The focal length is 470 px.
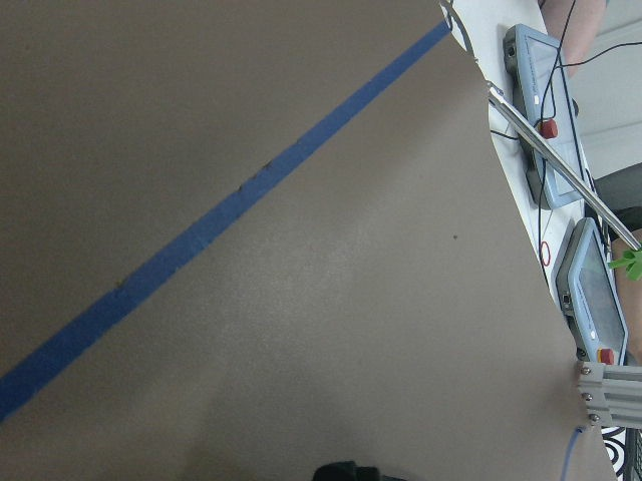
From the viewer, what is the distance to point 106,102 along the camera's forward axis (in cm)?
16.1

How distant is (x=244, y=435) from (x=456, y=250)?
206 millimetres

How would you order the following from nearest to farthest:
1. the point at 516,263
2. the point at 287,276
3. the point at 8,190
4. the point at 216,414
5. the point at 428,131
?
1. the point at 8,190
2. the point at 216,414
3. the point at 287,276
4. the point at 428,131
5. the point at 516,263

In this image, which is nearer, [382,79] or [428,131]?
[382,79]

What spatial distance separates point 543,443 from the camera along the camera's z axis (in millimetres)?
408

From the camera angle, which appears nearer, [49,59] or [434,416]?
[49,59]

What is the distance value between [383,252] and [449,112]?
140 millimetres

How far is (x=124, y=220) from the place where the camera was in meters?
0.161

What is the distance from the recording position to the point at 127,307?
158mm

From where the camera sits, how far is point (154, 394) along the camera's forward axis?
0.162m

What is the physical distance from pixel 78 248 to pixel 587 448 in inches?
21.41

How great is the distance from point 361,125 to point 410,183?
0.054 m

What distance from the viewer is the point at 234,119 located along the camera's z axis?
0.657ft

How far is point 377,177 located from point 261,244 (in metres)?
0.097

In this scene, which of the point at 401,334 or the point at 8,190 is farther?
the point at 401,334

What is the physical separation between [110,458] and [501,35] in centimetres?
79.1

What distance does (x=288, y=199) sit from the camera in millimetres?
218

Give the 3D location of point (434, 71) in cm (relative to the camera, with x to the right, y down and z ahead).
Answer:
(8.1, -12.4, 33.6)

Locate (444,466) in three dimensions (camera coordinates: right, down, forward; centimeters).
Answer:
(7.7, 13.9, 28.9)

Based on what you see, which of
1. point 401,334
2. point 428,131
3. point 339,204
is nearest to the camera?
point 339,204

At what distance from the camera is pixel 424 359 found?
0.286 meters

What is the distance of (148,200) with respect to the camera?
168 mm

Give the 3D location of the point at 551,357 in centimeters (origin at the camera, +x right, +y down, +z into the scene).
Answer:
(21.8, 10.8, 44.2)
